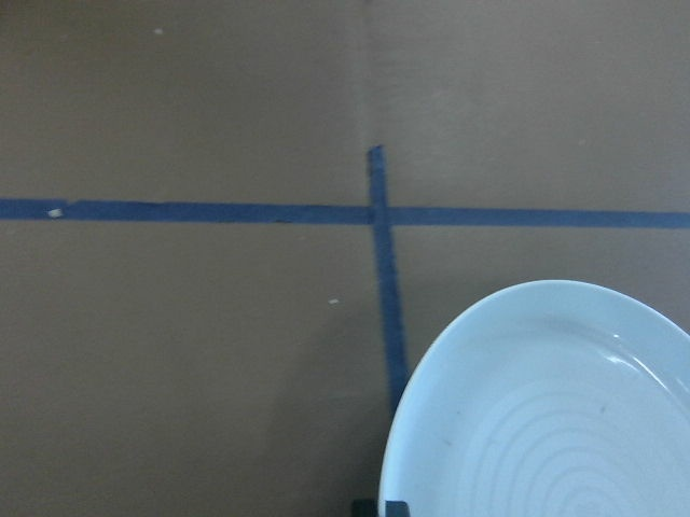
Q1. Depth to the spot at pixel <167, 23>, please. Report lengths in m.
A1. 0.266 m

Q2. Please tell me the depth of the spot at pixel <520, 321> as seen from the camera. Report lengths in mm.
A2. 221 mm

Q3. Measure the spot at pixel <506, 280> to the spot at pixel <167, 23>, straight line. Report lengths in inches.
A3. 8.7 in

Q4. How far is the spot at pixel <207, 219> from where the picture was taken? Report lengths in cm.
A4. 22.4 cm

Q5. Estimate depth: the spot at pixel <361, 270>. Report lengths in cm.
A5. 23.1 cm

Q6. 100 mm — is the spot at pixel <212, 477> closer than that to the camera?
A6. No

